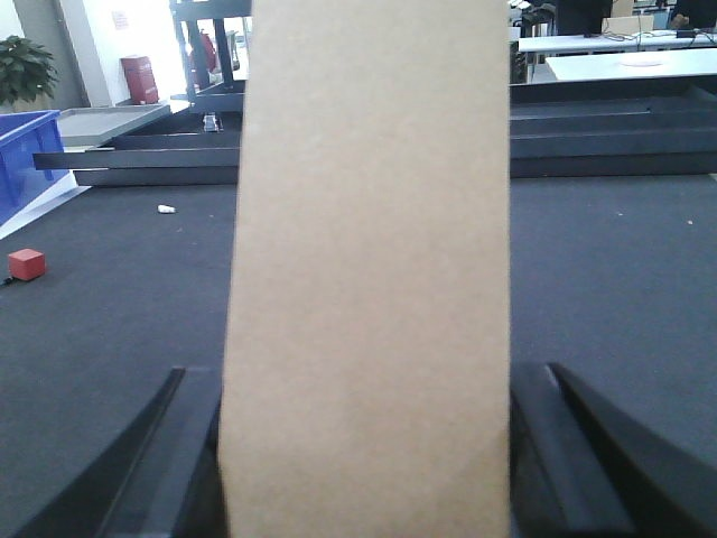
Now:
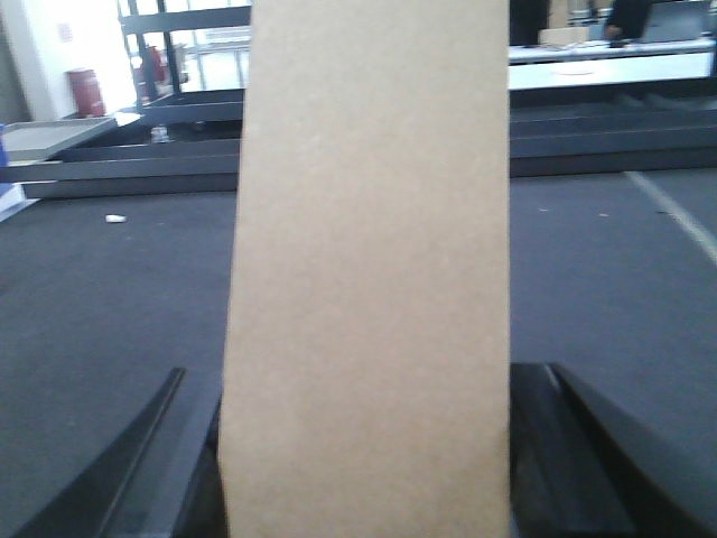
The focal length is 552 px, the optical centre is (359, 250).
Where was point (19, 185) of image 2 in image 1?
[72, 172]
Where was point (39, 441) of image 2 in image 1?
[86, 446]
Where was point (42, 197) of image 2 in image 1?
[94, 185]
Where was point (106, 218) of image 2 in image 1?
[158, 208]
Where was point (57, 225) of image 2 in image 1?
[109, 214]
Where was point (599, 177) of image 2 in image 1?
[680, 179]
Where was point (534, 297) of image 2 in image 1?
[615, 312]
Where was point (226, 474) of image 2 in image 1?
moved
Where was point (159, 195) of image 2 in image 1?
[210, 186]
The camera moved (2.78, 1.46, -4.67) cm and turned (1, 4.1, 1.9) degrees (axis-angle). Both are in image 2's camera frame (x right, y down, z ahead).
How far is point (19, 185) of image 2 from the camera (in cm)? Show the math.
Match in image 1: (72, 172)
Lens distortion: small
Corrected for the turn = (72, 172) rotated by (-1, -4.1, -1.9) degrees = (18, 189)
Disparity in y = 189 − 185 = 4 px, too small to triangulate
Depth ≈ 122.4 cm
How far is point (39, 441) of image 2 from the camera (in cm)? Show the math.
Match in image 1: (86, 446)
Lens distortion: small
Corrected for the turn = (86, 446) rotated by (-1, -4.1, -1.9) degrees = (40, 475)
Disparity in y = 475 − 441 = 34 px
Pixels from centre = 475 − 250 = 225 px
Depth = (focal length × move down − pixels from centre × move ahead) ÷ disparity = (552 × 1.46 − 225 × (-4.67)) ÷ 34 = (805.92 − (-1050.75)) ÷ 34 = 1856.67 ÷ 34 = 54.6 cm
